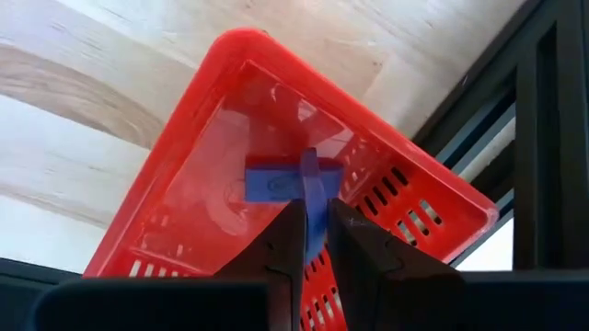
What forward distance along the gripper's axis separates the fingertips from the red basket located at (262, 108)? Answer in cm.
roughly 3.0 centimetres
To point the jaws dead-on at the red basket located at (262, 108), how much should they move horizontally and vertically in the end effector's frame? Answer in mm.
left by 23 millimetres / up by 33 millimetres
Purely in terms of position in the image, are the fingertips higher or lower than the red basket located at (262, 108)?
lower
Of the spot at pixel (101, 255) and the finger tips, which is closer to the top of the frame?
the finger tips
